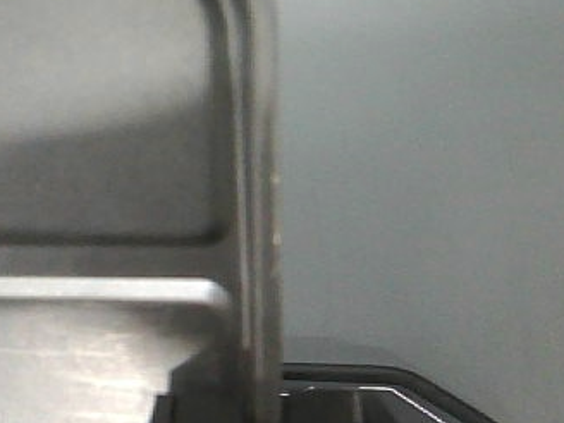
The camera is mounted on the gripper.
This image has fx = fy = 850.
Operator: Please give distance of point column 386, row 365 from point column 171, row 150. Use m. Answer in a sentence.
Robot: My estimate is 1.110 metres.
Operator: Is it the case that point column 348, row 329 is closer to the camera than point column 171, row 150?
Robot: no
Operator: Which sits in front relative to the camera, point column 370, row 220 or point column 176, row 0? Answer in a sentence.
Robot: The closer one is point column 176, row 0.
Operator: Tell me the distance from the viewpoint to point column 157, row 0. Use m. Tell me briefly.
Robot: Looks like 0.128 metres.
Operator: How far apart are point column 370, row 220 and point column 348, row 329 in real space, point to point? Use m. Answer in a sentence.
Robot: I get 0.375 metres.
